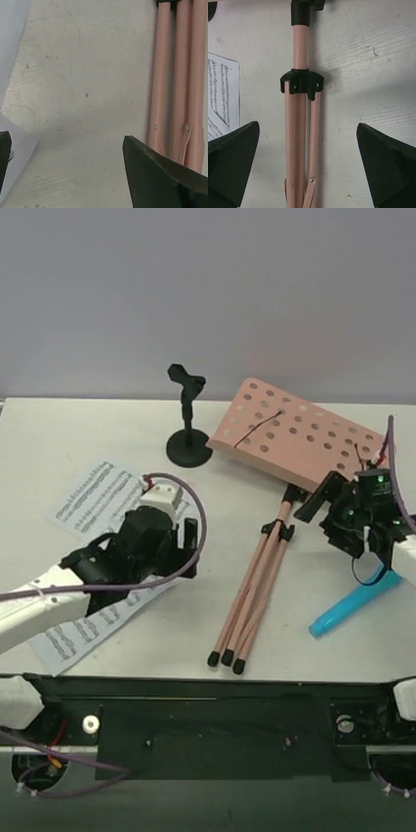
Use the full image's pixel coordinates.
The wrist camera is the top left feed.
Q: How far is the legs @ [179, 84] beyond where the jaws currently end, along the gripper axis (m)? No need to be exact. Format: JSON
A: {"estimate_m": 0.11}
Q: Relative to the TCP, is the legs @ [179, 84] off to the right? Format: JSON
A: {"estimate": true}
